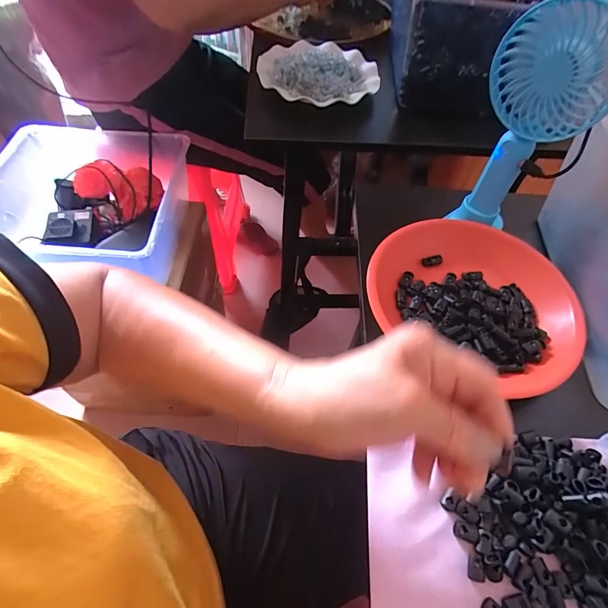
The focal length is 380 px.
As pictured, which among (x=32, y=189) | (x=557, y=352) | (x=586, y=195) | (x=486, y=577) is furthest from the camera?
(x=32, y=189)

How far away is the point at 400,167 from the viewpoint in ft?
2.23

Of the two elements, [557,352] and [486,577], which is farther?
[557,352]

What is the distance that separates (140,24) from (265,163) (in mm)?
360

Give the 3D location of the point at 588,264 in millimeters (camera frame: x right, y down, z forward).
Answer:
(271, -38, 363)

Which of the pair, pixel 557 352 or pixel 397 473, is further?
pixel 557 352

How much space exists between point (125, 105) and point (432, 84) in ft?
1.96

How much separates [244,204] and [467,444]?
1.34 m

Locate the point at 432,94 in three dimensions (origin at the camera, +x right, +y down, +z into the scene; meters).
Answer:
(0.190, -0.311, 0.564)

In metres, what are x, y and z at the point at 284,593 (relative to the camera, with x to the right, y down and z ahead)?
(-0.020, 0.297, 0.397)

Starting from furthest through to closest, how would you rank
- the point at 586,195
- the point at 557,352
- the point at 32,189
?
the point at 32,189 → the point at 586,195 → the point at 557,352

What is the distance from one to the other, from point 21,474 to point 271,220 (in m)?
1.45

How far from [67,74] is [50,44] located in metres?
0.05

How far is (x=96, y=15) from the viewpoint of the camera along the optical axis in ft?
2.13

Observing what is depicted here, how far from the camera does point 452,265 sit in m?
0.40

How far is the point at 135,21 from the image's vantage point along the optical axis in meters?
0.62

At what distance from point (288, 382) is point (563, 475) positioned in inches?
8.54

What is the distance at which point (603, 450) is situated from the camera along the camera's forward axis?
0.968 ft

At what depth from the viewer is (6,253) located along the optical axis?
0.25 metres

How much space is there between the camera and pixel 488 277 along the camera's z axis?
393 millimetres

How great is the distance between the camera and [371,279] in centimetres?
36.9

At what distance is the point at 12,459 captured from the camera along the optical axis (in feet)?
0.57

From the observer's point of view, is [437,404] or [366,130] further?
[366,130]
